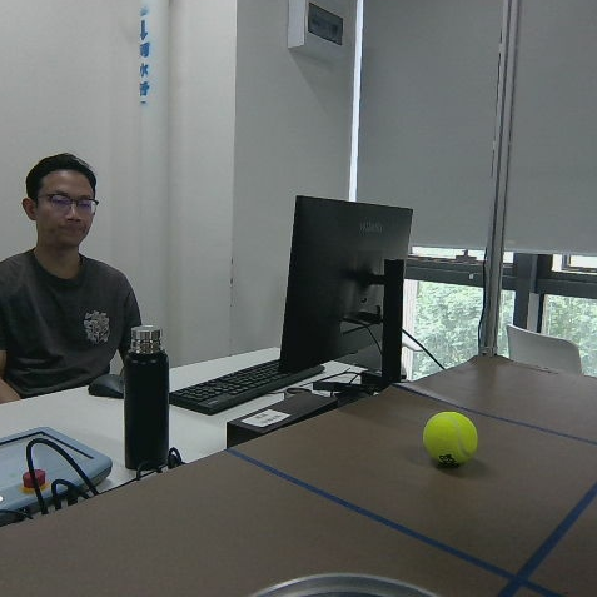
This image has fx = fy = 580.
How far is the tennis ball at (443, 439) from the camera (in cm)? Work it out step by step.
Actual size ≈ 6.8 cm
Opposite edges: (423, 439), (477, 439)
Size in pixels = 477 − 423 = 54 px
Depth = focal length × actual size / size in pixels = 580 × 6.8 / 54 = 73.0 cm
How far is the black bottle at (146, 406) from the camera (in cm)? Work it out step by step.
Actual size ≈ 22.9 cm
Opposite edges: (146, 326), (146, 468)
Size in pixels = 468 − 326 = 142 px
Depth = focal length × actual size / size in pixels = 580 × 22.9 / 142 = 93.5 cm
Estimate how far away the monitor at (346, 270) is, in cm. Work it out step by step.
Actual size ≈ 31.1 cm
Opposite edges: (340, 356), (352, 202)
Size in pixels = √((352 − 340)² + (356 − 202)²) = 154 px
Depth = focal length × actual size / size in pixels = 580 × 31.1 / 154 = 117.1 cm
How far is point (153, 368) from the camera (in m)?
0.918
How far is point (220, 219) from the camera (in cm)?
246.2
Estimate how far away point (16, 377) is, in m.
1.543
